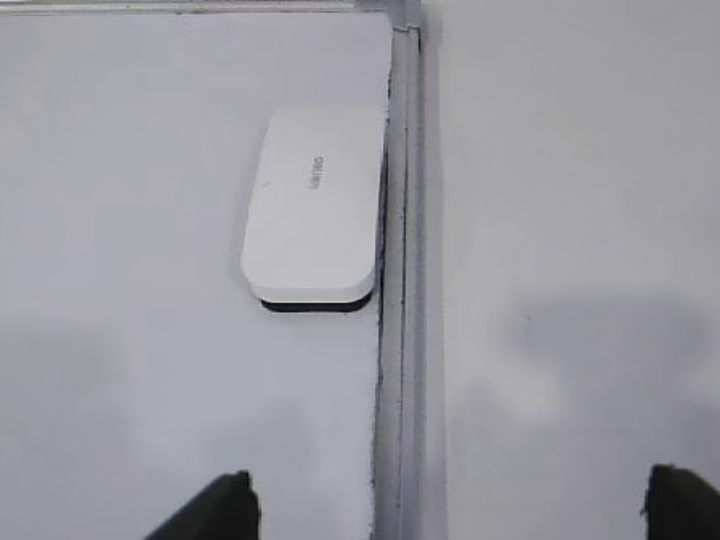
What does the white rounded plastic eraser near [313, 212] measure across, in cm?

6.1 centimetres.

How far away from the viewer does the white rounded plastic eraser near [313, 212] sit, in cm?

37.0 centimetres.

